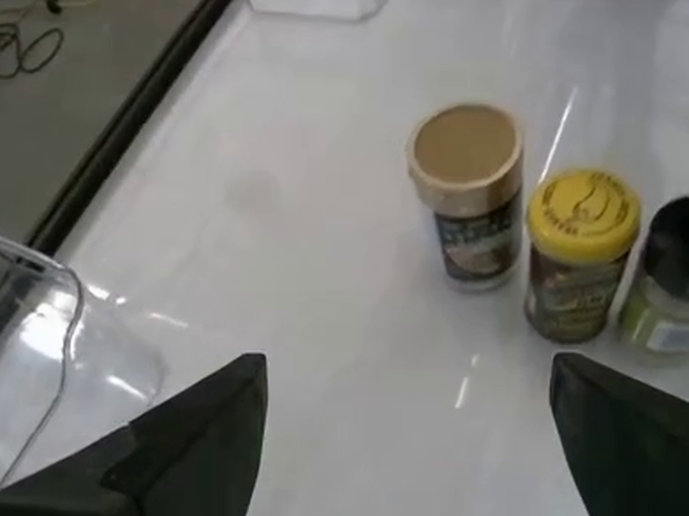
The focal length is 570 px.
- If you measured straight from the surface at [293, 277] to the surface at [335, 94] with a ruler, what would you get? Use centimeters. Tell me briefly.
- distance from the surface at [293, 277] to the surface at [335, 94] is roughly 17.9 cm
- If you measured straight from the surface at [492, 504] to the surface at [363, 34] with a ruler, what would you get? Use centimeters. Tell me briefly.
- distance from the surface at [492, 504] to the surface at [363, 34] is roughly 40.9 cm
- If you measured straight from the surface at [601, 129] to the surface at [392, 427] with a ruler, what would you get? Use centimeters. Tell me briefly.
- distance from the surface at [601, 129] to the surface at [392, 427] is roughly 25.9 cm
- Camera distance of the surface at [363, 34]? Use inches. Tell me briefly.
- The estimated depth of the surface at [363, 34] from the camera is 20.7 in.
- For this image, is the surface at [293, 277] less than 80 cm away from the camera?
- yep
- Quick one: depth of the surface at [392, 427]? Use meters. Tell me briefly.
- From the lens, the surface at [392, 427] is about 0.339 m away.
